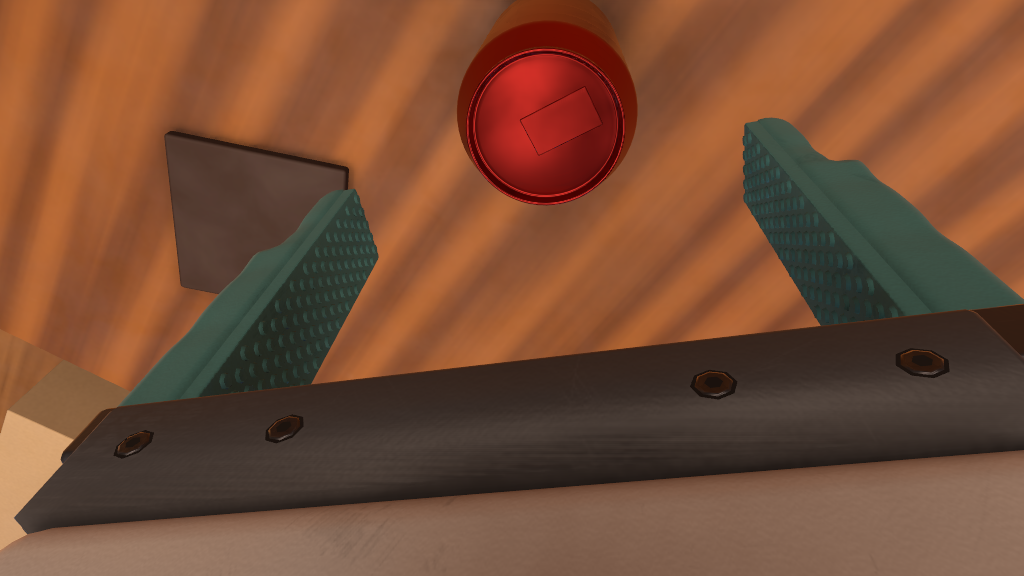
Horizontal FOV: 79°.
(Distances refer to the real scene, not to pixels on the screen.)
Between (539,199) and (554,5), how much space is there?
77mm

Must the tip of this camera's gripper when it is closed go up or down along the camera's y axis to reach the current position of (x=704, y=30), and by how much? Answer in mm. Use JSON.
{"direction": "up", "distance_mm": 95}

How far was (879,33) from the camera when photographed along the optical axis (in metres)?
0.293

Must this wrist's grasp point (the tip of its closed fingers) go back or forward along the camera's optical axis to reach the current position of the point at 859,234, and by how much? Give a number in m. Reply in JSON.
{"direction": "back", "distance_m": 0.075}

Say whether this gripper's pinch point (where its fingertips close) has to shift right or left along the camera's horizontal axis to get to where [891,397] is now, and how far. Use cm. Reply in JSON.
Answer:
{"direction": "right", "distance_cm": 2.7}

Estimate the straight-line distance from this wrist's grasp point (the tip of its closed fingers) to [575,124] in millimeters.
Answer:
37

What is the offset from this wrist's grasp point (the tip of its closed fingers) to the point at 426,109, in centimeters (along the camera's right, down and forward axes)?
(-5.5, -6.6, 14.4)

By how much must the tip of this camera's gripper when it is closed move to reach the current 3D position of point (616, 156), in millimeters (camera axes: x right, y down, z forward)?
(25, -17, 27)

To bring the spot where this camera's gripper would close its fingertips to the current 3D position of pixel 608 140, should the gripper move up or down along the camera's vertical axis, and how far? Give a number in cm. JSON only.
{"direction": "up", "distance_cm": 2.2}

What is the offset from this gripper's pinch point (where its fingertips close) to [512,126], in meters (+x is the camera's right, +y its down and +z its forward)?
(-0.010, -0.027, 0.027)

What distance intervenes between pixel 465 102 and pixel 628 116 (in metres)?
0.055

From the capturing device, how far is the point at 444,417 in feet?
0.235

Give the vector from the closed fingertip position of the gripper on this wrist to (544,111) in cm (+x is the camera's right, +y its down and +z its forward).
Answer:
(0.0, -3.1, 2.2)

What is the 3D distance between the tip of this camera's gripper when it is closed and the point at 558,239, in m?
0.179

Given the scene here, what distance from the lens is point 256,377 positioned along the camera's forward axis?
0.406 ft

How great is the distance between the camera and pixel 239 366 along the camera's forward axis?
4.68 inches

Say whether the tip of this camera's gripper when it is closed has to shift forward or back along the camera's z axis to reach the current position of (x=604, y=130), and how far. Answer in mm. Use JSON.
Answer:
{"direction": "forward", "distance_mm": 25}

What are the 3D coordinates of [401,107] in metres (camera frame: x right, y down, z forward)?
(-0.058, -0.095, 0.328)

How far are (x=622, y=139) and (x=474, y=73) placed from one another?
0.054m

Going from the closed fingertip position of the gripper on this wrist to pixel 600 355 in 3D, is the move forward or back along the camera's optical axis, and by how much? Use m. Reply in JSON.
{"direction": "back", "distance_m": 0.108}
